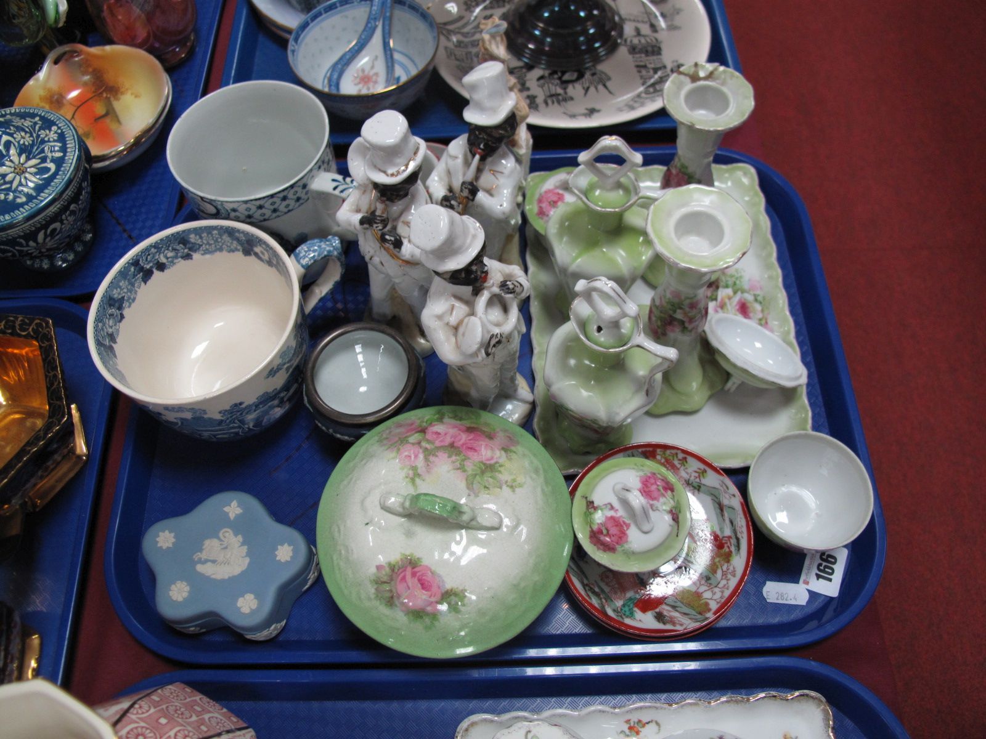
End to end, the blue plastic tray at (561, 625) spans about 48.7 centimetres.
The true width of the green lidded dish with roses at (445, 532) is 13.4 centimetres.
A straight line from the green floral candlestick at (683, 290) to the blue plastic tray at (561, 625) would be 21.1 centimetres long.
